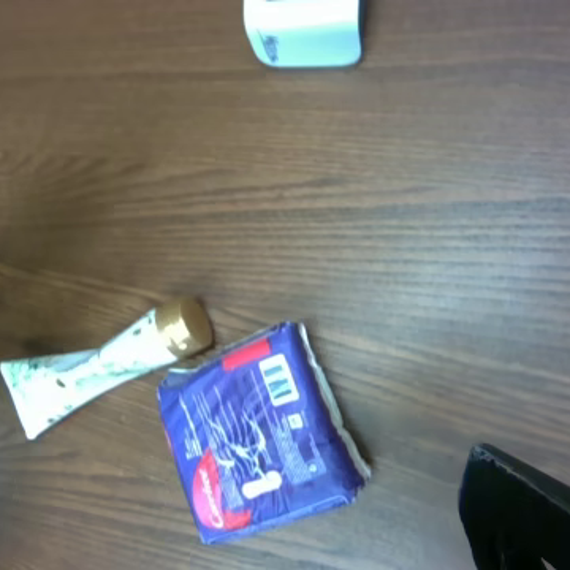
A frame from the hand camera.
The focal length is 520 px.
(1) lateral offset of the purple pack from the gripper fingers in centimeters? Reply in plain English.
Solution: I need to move sideways to line up with the purple pack, and the move is 4.2 centimeters to the right.
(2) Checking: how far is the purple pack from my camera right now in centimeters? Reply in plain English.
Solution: The purple pack appears at a camera distance of 35.3 centimeters.
